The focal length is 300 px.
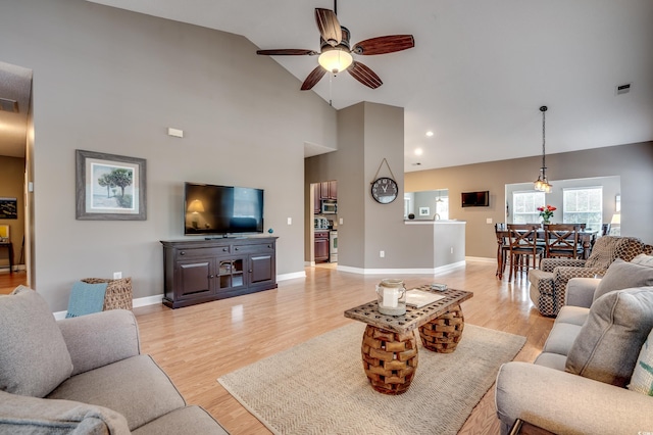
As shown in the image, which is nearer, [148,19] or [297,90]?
[148,19]

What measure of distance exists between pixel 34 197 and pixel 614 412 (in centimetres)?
476

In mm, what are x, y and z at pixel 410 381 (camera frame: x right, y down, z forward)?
(542, 1055, 1920)

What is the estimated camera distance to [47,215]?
10.7 feet

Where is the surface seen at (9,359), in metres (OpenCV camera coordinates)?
(-1.01, 0.45, 0.95)

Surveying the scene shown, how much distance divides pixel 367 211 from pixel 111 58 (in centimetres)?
459

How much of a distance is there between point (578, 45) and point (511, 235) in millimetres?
2940

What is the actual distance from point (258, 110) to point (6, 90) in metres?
3.13

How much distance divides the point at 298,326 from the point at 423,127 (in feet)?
17.4

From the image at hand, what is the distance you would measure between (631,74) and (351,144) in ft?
14.2

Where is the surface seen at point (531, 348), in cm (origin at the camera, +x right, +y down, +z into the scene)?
(178, 114, 259)

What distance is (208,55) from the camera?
177 inches

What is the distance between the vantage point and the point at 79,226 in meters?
3.46

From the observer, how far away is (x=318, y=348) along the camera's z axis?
2.57 meters

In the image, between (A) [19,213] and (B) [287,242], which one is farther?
(A) [19,213]

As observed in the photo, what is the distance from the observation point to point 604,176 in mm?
6547

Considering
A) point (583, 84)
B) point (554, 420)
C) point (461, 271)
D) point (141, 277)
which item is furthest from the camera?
point (461, 271)

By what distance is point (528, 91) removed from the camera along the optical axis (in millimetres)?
4953

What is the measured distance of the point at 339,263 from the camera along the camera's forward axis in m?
6.52

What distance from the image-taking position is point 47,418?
0.50 m

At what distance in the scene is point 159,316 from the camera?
3502mm

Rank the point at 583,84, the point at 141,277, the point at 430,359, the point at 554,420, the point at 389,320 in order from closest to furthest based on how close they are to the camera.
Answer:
the point at 554,420 < the point at 389,320 < the point at 430,359 < the point at 141,277 < the point at 583,84

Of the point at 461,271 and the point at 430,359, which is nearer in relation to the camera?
the point at 430,359
